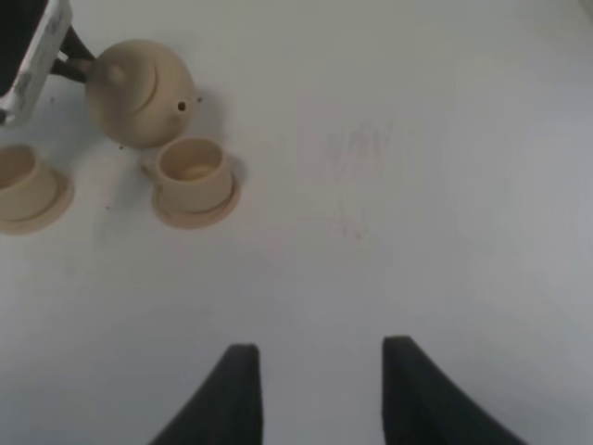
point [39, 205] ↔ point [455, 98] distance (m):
0.39
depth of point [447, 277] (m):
0.43
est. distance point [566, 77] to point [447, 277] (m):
0.28
